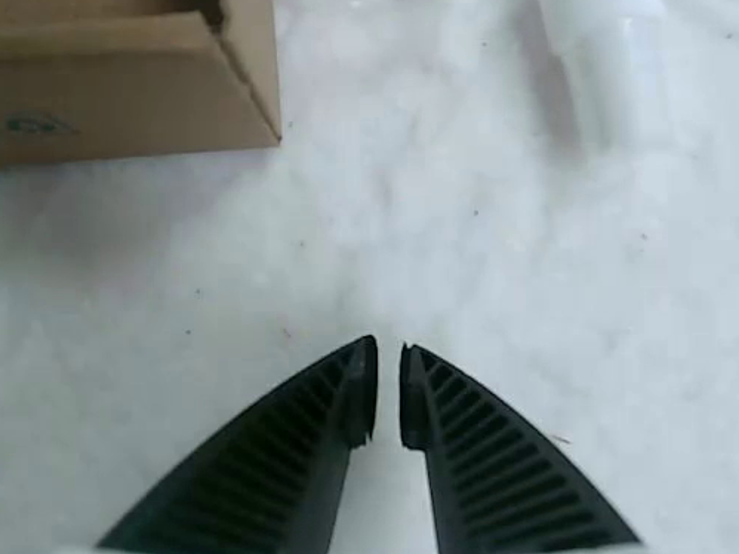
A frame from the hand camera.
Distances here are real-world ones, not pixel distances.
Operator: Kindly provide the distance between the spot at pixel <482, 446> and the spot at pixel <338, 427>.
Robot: 0.024 meters.
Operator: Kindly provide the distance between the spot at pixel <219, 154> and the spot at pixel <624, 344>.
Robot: 0.098 meters.
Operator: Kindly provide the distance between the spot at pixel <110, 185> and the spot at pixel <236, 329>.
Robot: 0.041 meters.
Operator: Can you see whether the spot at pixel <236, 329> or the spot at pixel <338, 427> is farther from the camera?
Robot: The spot at pixel <236, 329>.
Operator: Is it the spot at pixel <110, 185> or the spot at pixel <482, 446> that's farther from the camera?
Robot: The spot at pixel <110, 185>.
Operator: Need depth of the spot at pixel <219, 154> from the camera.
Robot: 0.149 meters.
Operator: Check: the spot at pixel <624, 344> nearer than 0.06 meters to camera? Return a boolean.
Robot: False
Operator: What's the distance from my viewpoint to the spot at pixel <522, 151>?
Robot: 0.146 meters.
